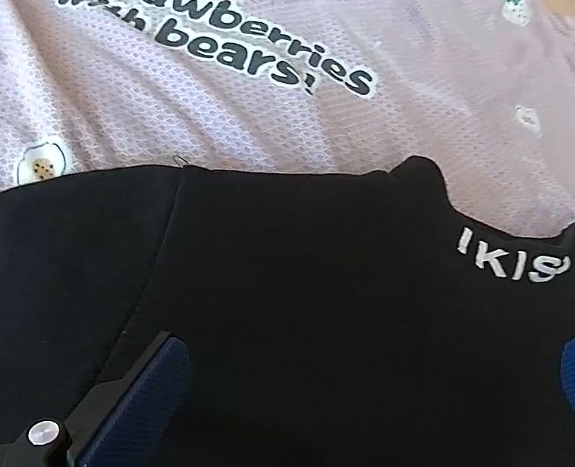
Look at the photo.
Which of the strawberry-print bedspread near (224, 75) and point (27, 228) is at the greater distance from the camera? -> The strawberry-print bedspread near (224, 75)
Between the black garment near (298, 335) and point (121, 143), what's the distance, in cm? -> 12.1 cm
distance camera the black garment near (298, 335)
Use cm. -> 17.8 cm
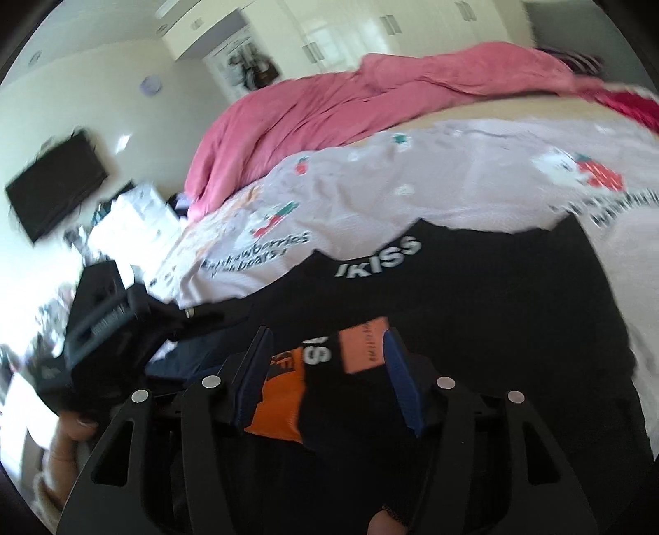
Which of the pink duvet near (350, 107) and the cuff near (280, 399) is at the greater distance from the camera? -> The pink duvet
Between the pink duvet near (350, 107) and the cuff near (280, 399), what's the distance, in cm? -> 95.3 cm
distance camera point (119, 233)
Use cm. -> 112.8 cm
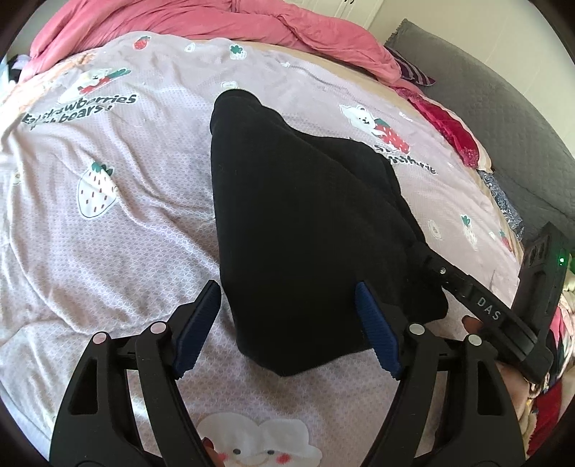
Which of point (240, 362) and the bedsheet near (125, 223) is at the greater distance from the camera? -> The bedsheet near (125, 223)
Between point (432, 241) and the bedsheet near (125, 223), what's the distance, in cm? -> 36.0 cm
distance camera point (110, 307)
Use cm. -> 11.1 cm
